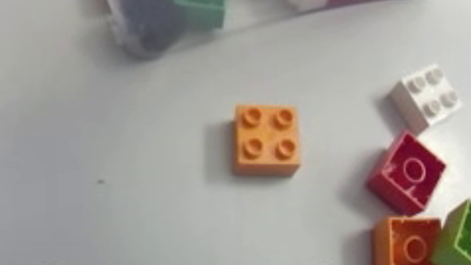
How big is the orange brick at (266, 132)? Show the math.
Physical span: about 3.5 cm
Opposite edges: (266, 105), (266, 175)
Span in pixels = 175 - 105 = 70 px
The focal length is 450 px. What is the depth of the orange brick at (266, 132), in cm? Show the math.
Distance from the camera = focal length * physical span / span in pixels = 450 * 3.5 / 70 = 22.5 cm
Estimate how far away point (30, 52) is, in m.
0.25
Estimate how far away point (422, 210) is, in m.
0.21
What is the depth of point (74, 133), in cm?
23.7
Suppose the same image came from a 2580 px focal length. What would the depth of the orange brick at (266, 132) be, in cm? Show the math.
Distance from the camera = focal length * physical span / span in pixels = 2580 * 3.5 / 70 = 129.0 cm
